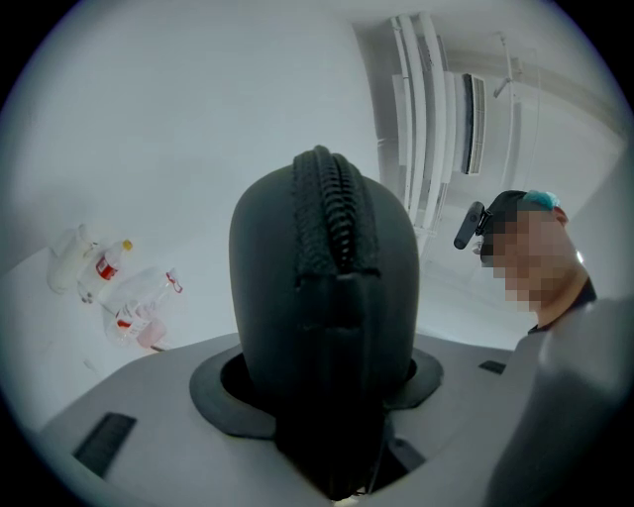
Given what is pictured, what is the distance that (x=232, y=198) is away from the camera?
457mm

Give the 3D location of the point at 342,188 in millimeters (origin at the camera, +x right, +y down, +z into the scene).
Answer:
(12, -31, 67)

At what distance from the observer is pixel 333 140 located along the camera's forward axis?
2.377 feet

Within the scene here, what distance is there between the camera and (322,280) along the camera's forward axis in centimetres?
6.3

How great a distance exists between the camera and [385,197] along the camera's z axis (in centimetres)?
7.6

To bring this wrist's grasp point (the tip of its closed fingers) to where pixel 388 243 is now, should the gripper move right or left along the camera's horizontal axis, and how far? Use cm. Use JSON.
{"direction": "right", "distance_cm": 2.7}

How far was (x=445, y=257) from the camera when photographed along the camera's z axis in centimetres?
205.1

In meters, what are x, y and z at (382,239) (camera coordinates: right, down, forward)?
(0.032, -0.007, 0.069)

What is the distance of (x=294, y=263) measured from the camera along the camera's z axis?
65 millimetres

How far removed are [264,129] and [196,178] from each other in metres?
0.303

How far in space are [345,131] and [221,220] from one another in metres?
0.884

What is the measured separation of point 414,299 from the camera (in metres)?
0.073

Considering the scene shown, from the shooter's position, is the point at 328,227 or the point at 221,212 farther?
the point at 221,212

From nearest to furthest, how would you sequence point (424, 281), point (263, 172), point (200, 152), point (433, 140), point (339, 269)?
point (339, 269), point (200, 152), point (263, 172), point (433, 140), point (424, 281)

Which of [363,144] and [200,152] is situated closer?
[200,152]

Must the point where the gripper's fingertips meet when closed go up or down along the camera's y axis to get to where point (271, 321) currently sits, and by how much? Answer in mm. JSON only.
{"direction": "up", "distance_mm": 21}

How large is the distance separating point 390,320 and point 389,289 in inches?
0.65

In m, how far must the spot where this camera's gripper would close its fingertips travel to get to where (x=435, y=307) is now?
2.560

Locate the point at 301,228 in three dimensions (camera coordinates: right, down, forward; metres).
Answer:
(-0.007, -0.011, 0.066)

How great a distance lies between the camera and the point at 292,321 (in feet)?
0.210

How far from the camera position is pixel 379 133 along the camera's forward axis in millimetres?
1116

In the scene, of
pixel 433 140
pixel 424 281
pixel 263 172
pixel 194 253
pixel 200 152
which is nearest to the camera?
pixel 200 152

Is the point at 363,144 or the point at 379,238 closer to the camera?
the point at 379,238

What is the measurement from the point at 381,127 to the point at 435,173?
671mm

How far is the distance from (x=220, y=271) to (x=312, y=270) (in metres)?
0.571

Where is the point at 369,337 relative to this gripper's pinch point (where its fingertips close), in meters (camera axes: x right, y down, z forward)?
(0.017, -0.013, -0.045)

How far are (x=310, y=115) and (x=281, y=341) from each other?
0.856 meters
